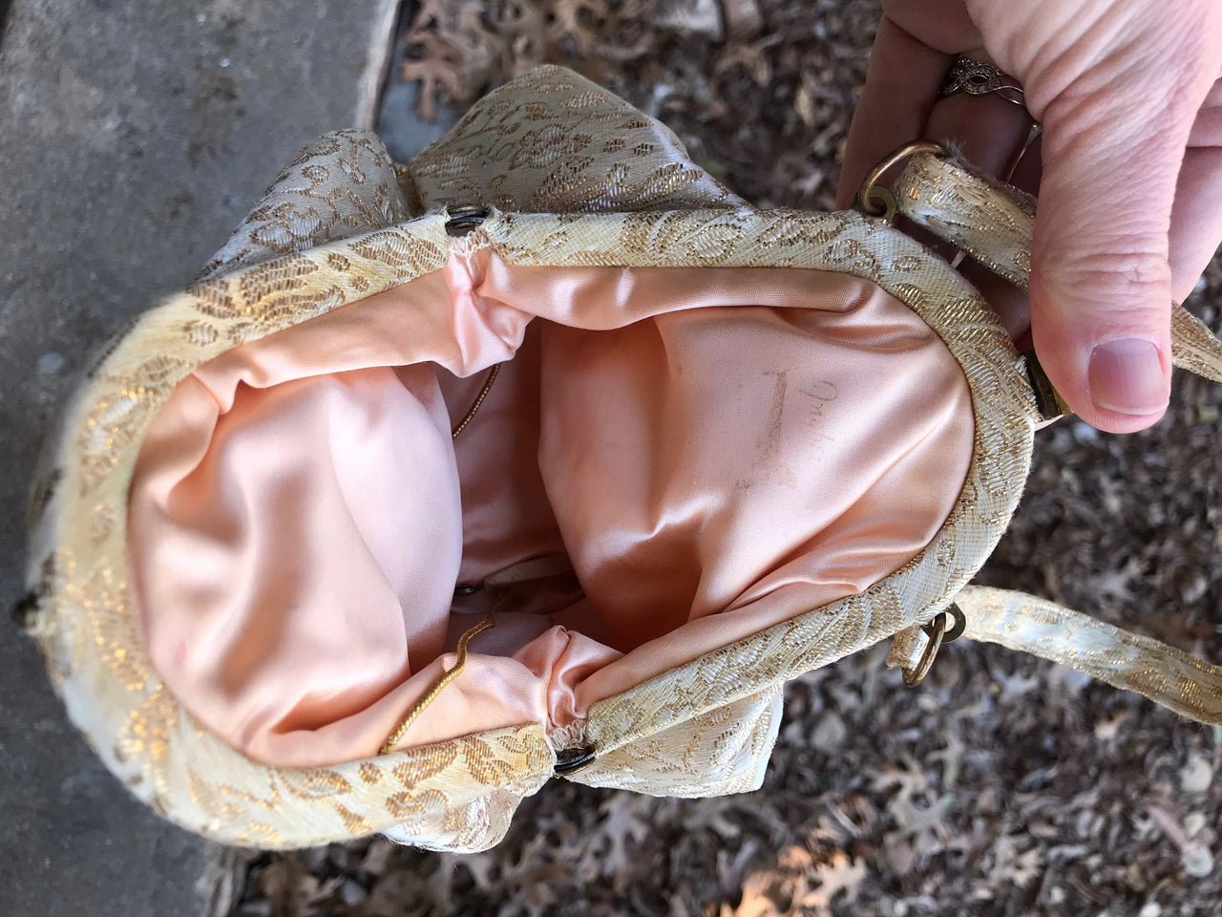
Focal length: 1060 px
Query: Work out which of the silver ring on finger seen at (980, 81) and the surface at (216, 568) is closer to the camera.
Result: the surface at (216, 568)
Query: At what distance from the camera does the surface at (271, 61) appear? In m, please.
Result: 0.217 metres
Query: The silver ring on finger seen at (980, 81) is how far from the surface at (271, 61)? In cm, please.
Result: 14.0 centimetres
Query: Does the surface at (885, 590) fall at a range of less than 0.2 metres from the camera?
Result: yes
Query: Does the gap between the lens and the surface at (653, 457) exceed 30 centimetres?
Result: no
